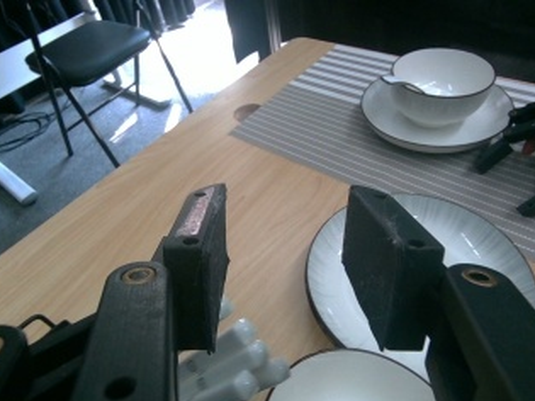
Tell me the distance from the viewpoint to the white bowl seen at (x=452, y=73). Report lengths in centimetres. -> It's about 46.5 centimetres away.
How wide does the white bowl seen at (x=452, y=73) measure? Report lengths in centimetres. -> I'd put it at 10.9 centimetres.
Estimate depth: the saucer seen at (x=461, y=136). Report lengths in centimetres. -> It's about 45.0 centimetres away.
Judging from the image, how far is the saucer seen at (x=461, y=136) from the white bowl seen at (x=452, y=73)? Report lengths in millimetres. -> It's about 84 millimetres.
